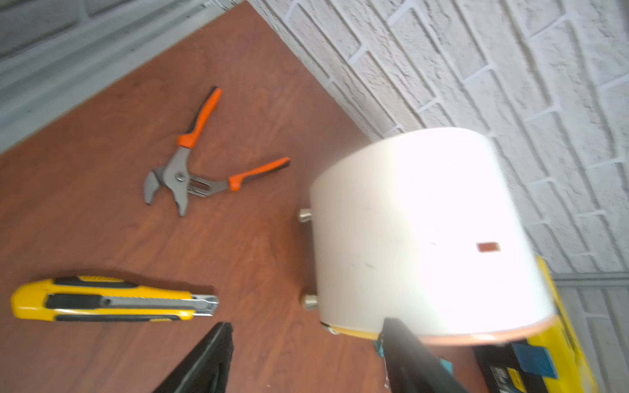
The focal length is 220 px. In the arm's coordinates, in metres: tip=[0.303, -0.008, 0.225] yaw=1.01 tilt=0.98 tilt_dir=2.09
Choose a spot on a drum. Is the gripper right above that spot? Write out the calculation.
Drum: at (408, 231)
Where the gripper would land: (207, 304)
Error right in the image ≈ 0.118 m
Error up in the image ≈ 0.057 m
Image right, in the arm's axes = (cos(yaw), sin(yaw)) = (cos(1.01), sin(1.01)) = (0.532, 0.847)
Image up, in the arm's axes = (-sin(yaw), cos(yaw)) = (-0.847, 0.532)
Move = error right × image right + error up × image up = 0.118 × (0.532, 0.847) + 0.057 × (-0.847, 0.532) = (0.014, 0.130) m
Goal = tip + move = (0.303, -0.008) + (0.014, 0.130) = (0.317, 0.122) m
Length of the move = √(0.014² + 0.130²) = 0.131 m
Lined up (within 0.02 m)? 0.131 ≥ 0.02, so no
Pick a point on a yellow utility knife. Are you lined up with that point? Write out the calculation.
Yellow utility knife: at (109, 301)
Where the gripper would land: (207, 304)
Error right in the image ≈ -0.088 m
Error up in the image ≈ 0.004 m
Image right, in the arm's axes = (cos(yaw), sin(yaw)) = (cos(1.01), sin(1.01)) = (0.532, 0.847)
Image up, in the arm's axes = (-sin(yaw), cos(yaw)) = (-0.847, 0.532)
Move = error right × image right + error up × image up = -0.088 × (0.532, 0.847) + 0.004 × (-0.847, 0.532) = (-0.050, -0.072) m
Goal = tip + move = (0.303, -0.008) + (-0.050, -0.072) = (0.253, -0.080) m
Length of the move = √((-0.050)² + (-0.072)²) = 0.088 m
Lined up (within 0.02 m)? 0.088 ≥ 0.02, so no
